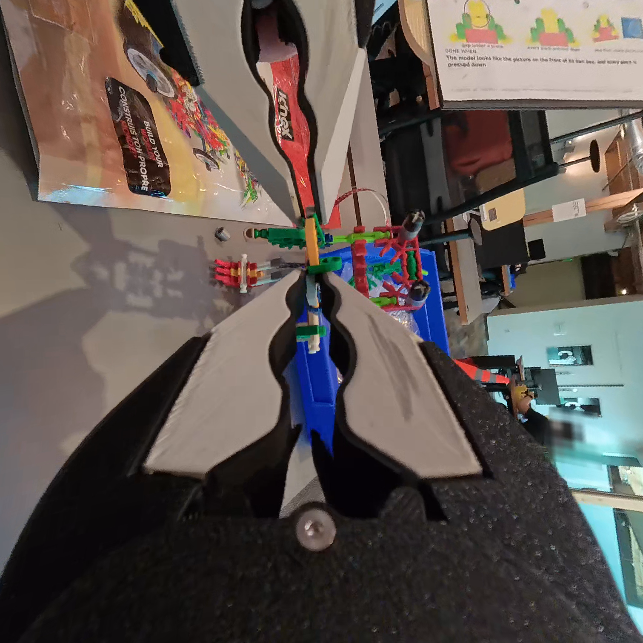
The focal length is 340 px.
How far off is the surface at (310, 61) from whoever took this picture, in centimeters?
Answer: 11.8 cm
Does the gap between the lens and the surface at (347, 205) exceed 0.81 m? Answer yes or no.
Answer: No
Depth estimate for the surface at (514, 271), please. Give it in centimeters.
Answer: 415.1 cm
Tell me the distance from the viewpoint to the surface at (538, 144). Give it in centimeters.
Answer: 113.0 cm
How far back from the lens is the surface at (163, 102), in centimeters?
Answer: 24.2 cm
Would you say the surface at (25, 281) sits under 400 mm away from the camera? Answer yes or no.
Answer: Yes
